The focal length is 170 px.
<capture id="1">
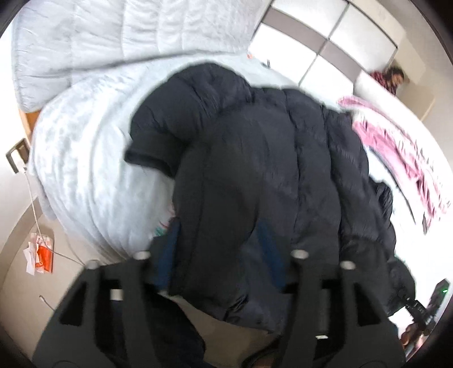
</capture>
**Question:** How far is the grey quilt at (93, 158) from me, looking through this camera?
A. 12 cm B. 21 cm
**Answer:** B

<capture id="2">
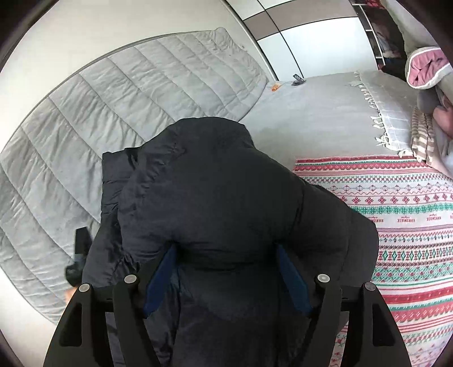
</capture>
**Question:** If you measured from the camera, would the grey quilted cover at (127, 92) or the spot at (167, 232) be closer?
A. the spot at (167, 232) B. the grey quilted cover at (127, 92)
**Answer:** A

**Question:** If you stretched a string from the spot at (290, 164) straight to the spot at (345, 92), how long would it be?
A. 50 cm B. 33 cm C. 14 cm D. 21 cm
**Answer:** A

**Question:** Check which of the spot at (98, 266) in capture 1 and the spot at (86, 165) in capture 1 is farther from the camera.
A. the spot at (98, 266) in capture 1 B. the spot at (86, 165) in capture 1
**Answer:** B

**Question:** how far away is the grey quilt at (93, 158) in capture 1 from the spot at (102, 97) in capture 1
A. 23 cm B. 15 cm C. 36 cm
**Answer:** B

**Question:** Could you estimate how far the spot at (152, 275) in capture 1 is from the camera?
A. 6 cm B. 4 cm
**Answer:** A

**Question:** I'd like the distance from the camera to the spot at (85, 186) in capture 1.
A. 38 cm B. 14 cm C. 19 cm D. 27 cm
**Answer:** C

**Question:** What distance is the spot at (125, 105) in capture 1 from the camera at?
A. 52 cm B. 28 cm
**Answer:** B

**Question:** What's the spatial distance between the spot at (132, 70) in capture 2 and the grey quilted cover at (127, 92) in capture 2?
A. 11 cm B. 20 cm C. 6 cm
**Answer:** A

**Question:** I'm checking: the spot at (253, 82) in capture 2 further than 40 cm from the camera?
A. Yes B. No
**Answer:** A

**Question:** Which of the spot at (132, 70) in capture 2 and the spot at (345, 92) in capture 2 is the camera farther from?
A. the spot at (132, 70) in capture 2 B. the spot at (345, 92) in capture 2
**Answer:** B

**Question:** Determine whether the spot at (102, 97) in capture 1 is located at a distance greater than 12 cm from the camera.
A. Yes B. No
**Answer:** A

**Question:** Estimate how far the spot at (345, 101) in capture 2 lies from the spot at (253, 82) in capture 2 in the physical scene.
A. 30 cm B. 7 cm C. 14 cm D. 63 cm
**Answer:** D

